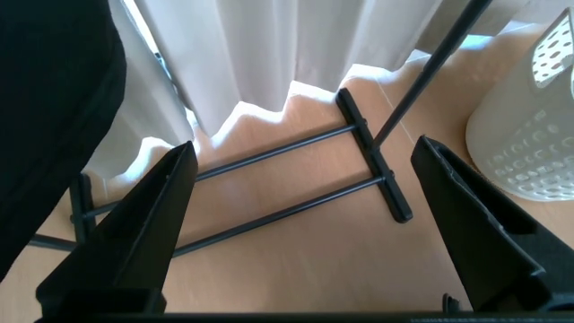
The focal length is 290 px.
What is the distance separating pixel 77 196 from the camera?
76.8 cm

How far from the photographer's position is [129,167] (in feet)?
2.640

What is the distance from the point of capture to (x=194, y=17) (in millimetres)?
514

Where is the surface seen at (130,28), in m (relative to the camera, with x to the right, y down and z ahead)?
(-0.237, -0.204, 0.450)

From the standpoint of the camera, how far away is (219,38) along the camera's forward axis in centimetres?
61.1

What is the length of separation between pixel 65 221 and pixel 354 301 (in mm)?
767

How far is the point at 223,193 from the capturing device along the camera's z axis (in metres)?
0.785

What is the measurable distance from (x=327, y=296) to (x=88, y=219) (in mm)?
635

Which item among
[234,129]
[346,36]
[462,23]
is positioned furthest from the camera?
[234,129]

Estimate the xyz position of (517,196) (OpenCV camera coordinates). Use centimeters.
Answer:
(62.3, 9.4, 77.1)

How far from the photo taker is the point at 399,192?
0.759 meters

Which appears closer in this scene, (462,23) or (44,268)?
(462,23)

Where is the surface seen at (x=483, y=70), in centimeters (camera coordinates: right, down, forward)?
(66.2, -29.9, 96.1)

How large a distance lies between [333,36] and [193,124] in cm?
44.2

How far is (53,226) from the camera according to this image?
76.1 cm

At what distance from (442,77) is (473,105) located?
13.1cm

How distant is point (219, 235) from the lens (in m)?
0.729

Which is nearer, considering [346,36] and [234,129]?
[346,36]

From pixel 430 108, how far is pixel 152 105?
782mm

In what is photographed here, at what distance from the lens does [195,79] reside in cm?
60.7

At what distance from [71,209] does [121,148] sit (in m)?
0.228

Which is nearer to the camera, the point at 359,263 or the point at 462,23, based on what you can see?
the point at 462,23

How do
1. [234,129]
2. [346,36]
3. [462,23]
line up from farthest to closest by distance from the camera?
[234,129] → [346,36] → [462,23]
